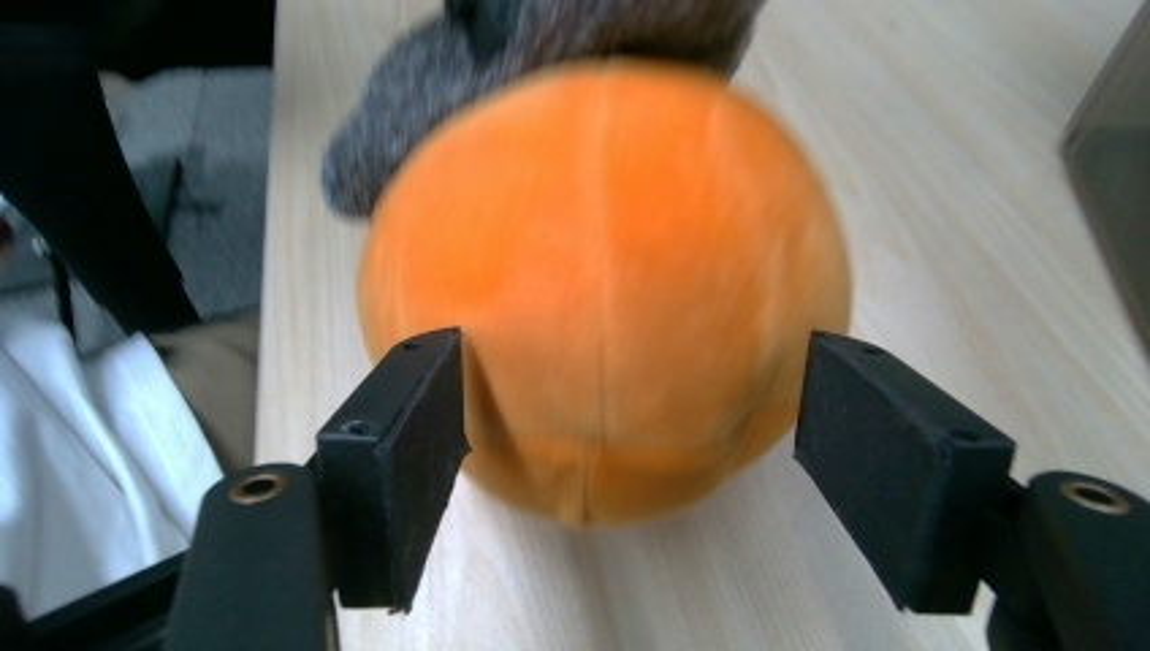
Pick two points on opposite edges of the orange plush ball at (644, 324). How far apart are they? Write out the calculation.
True size ≈ 10.2 cm
Edges: (469, 108), (753, 458)
Apparent size = √((753 - 469)² + (458 - 108)²) = 451 px
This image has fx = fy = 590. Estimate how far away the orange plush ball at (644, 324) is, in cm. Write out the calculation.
Depth = focal length · true size / apparent size = 590 · 10.2 / 451 = 13.3 cm
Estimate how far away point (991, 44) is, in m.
0.317
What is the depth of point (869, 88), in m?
0.301
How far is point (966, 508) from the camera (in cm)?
6.8
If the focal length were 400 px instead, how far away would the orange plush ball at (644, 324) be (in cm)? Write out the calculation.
Depth = focal length · true size / apparent size = 400 · 10.2 / 451 = 9.0 cm
